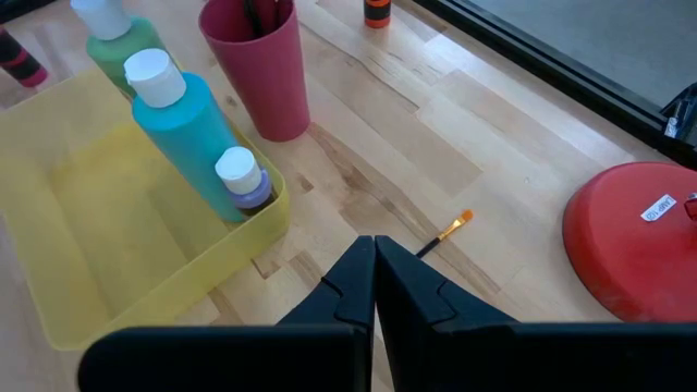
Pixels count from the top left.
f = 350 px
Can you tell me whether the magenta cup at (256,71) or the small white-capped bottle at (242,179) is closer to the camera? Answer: the small white-capped bottle
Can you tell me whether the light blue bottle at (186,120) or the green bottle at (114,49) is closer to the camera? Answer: the light blue bottle
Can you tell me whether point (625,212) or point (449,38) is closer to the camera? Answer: point (625,212)
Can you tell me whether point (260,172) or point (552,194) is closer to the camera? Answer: point (260,172)
